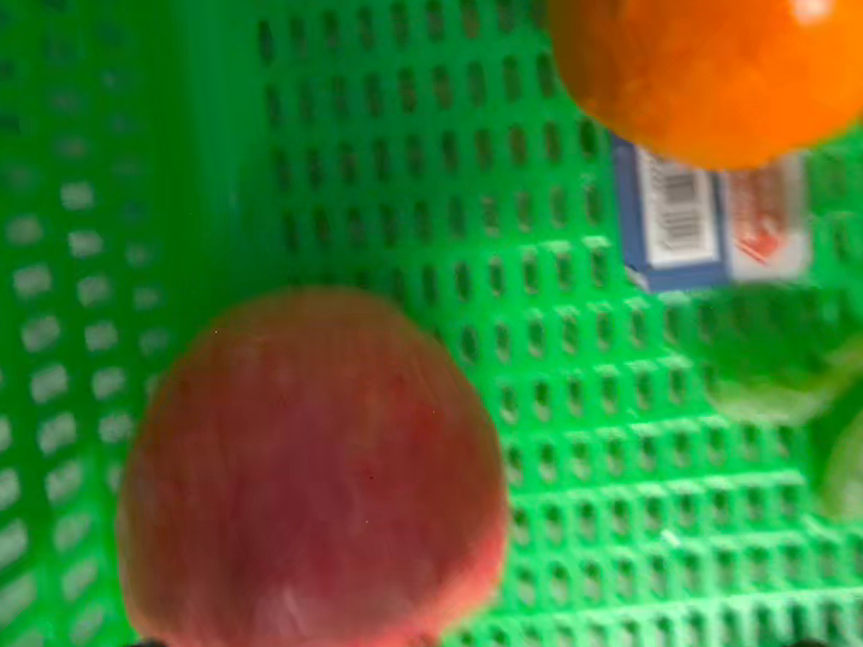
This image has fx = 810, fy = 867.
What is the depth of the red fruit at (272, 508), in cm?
11.8
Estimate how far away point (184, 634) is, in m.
0.111
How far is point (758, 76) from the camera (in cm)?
10.3
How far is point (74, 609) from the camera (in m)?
0.122
